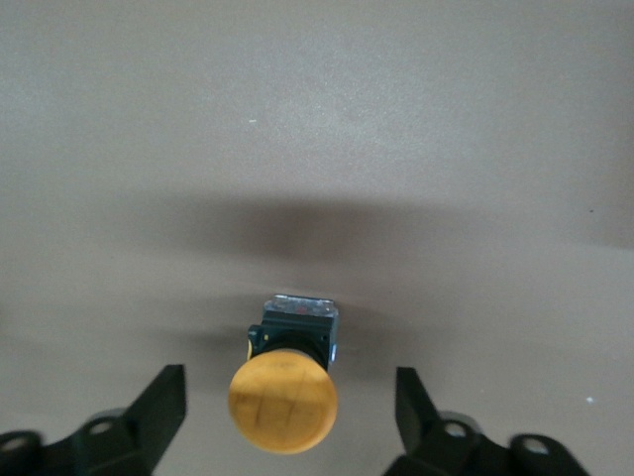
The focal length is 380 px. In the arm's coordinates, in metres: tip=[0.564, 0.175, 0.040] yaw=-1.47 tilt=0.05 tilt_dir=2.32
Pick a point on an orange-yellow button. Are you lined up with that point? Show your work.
Orange-yellow button: at (282, 402)
Spot straight below the gripper: (294, 379)
Offset right in the image ≈ -0.001 m
Offset up in the image ≈ 0.008 m, ignoring height (the point only appears below the landing spot because of the viewpoint)
Image right, in the arm's axes = (cos(yaw), sin(yaw)) = (cos(-1.47), sin(-1.47)) = (0.101, -0.995)
Image up, in the arm's axes = (-sin(yaw), cos(yaw)) = (0.995, 0.101)
Move = offset right × image right + offset up × image up = -0.001 × (0.101, -0.995) + 0.008 × (0.995, 0.101) = (0.008, 0.002) m
Goal = tip + move = (0.564, 0.175) + (0.008, 0.002) = (0.572, 0.177) m
Distance to move = √(0.008² + 0.002²) = 0.008 m
Lined up (within 0.02 m)? 0.008 < 0.02, so yes
